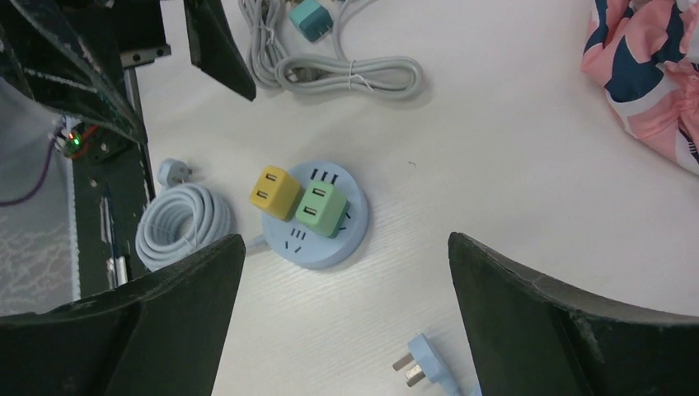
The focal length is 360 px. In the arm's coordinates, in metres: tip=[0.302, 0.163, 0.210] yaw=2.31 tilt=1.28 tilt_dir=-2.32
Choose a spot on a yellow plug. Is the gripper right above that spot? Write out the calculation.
Yellow plug: pixel (278, 191)
Where the gripper would land: (402, 294)
Offset right in the image ≈ -0.099 m
Offset up in the image ≈ 0.086 m
Image right, in the arm's axes = (cos(yaw), sin(yaw)) = (cos(2.31), sin(2.31)) = (-0.674, 0.739)
Image up, in the arm's axes = (-sin(yaw), cos(yaw)) = (-0.739, -0.674)
Move = offset right × image right + offset up × image up = -0.099 × (-0.674, 0.739) + 0.086 × (-0.739, -0.674) = (0.003, -0.131) m
New position = tip + move = (0.302, 0.163) + (0.003, -0.131) = (0.305, 0.032) m
Distance to move = √(0.003² + (-0.131)²) = 0.131 m
Lined up (within 0.02 m)? 0.131 ≥ 0.02, so no
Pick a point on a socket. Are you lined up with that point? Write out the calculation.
Socket: pixel (316, 252)
Where the gripper would land: (402, 294)
Offset right in the image ≈ -0.075 m
Offset up in the image ≈ 0.038 m
Image right, in the arm's axes = (cos(yaw), sin(yaw)) = (cos(2.31), sin(2.31)) = (-0.674, 0.739)
Image up, in the arm's axes = (-sin(yaw), cos(yaw)) = (-0.739, -0.674)
Move = offset right × image right + offset up × image up = -0.075 × (-0.674, 0.739) + 0.038 × (-0.739, -0.674) = (0.022, -0.081) m
New position = tip + move = (0.302, 0.163) + (0.022, -0.081) = (0.324, 0.082) m
Distance to move = √(0.022² + (-0.081)²) = 0.084 m
Lined up (within 0.02 m)? 0.084 ≥ 0.02, so no
